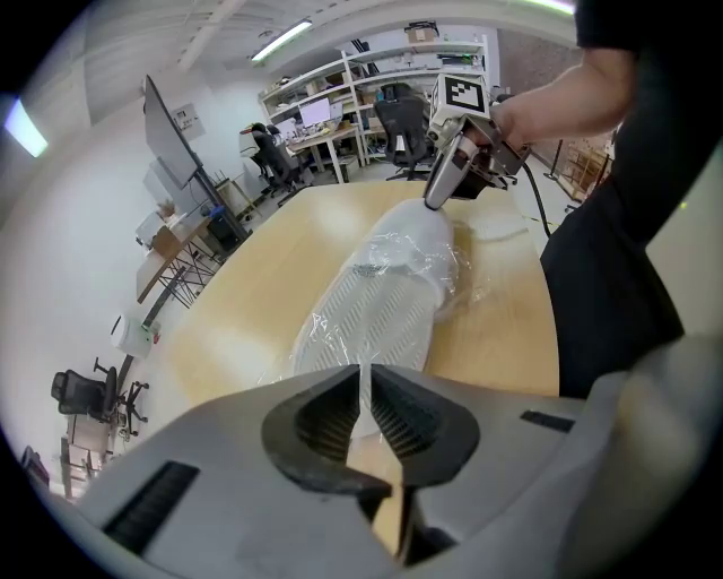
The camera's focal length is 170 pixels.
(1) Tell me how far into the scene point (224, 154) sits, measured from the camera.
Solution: Approximately 188 cm.
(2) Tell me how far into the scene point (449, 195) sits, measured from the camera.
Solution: Approximately 20 cm.
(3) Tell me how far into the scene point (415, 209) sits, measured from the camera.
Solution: Approximately 22 cm.
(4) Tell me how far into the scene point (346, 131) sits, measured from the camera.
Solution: Approximately 198 cm.
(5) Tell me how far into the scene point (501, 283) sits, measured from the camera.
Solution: Approximately 19 cm.
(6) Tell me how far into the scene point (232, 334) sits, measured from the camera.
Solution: Approximately 22 cm.
